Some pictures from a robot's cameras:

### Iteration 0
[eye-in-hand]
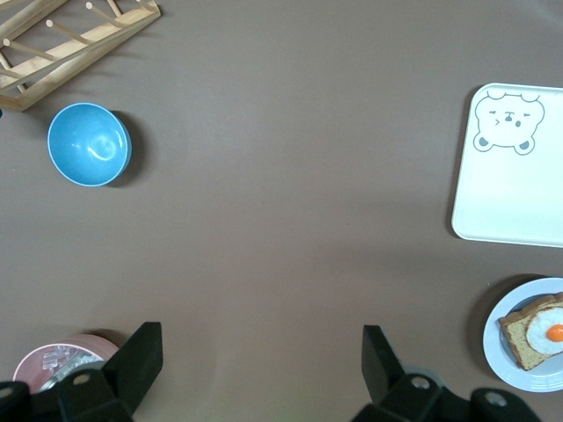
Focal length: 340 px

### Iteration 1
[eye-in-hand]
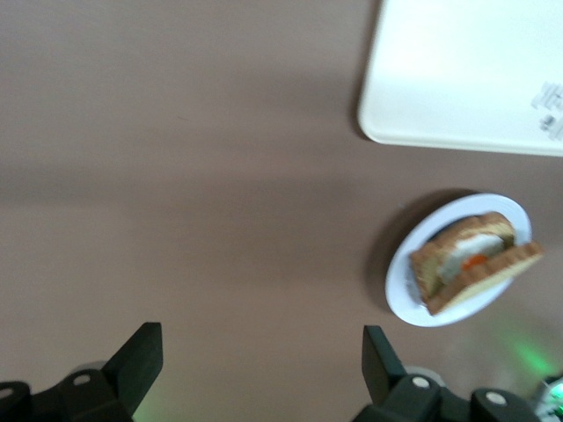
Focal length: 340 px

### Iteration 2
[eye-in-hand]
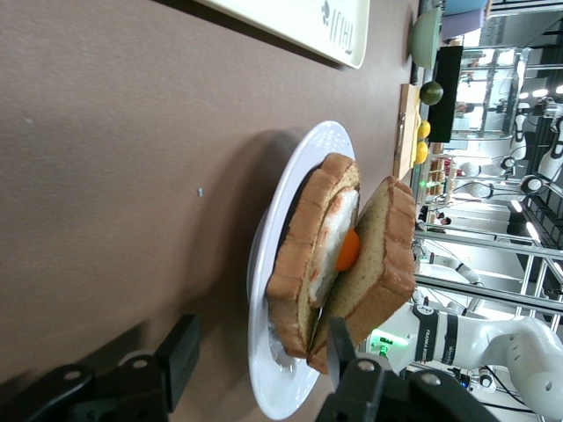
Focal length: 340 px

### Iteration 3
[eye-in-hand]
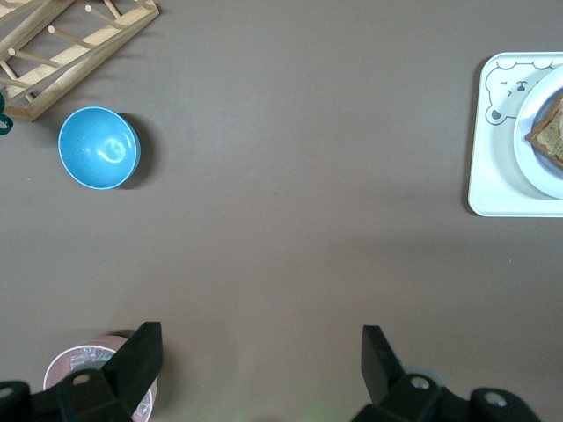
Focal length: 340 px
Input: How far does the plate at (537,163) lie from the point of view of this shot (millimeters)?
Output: approximately 553 mm
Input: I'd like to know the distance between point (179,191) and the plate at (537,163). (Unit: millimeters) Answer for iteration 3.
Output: approximately 609 mm
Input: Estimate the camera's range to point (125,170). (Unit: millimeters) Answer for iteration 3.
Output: approximately 597 mm
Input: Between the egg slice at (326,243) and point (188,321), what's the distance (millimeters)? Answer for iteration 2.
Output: approximately 100 mm
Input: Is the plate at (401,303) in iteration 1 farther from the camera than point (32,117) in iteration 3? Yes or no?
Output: no
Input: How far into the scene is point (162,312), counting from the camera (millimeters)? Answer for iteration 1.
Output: approximately 425 mm
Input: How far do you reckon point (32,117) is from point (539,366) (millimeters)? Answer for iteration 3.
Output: approximately 1032 mm
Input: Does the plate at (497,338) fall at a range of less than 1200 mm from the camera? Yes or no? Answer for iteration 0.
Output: yes
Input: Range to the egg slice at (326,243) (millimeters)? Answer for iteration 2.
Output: approximately 216 mm
